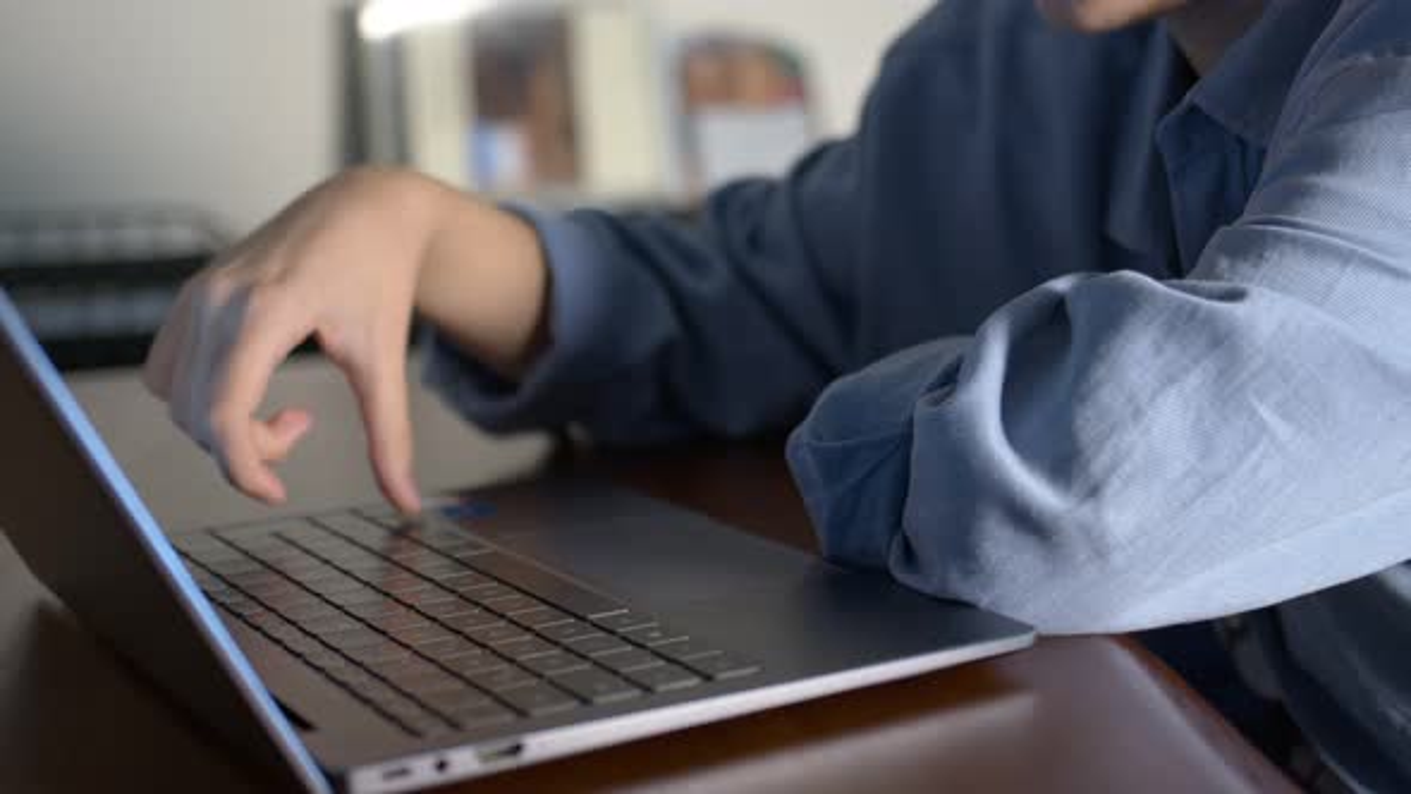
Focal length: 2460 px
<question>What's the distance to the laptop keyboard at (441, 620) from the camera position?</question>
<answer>The laptop keyboard at (441, 620) sits about 77.0 cm away.</answer>
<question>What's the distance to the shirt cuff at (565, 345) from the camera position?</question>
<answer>The shirt cuff at (565, 345) sits about 109.0 cm away.</answer>
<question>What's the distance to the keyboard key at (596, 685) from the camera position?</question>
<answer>The keyboard key at (596, 685) sits about 70.9 cm away.</answer>
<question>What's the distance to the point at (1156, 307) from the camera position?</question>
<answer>The point at (1156, 307) sits about 74.6 cm away.</answer>
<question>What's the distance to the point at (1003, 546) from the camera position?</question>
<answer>The point at (1003, 546) sits about 75.8 cm away.</answer>
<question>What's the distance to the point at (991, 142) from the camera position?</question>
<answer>The point at (991, 142) sits about 111.4 cm away.</answer>
